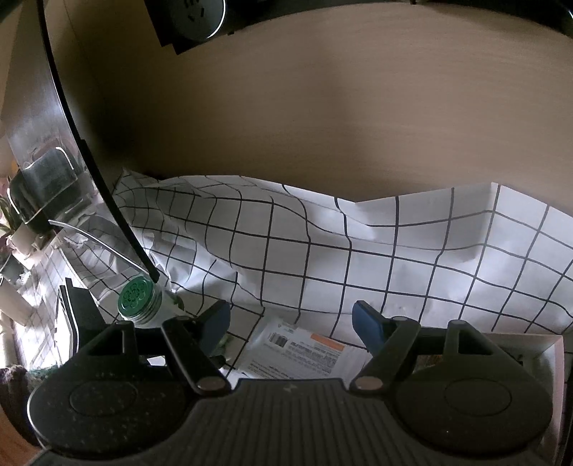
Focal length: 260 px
The camera sees the spot at <358, 152> at a depth of 0.229 meters.
The wooden wall near <322, 107> is at a depth of 0.212 meters.
Along the camera's viewing axis, the spot at <198, 95> is 0.259 meters out.
Depth-wise, of the spot at <345, 67> and the spot at <448, 263>, the nearer is the spot at <345, 67>.
The camera's distance to the spot at <276, 137> comes out to 0.260 meters.
The range from the camera to the spot at <81, 242> is 0.565 meters.
The camera depth at the spot at <121, 181> is 0.397 meters.
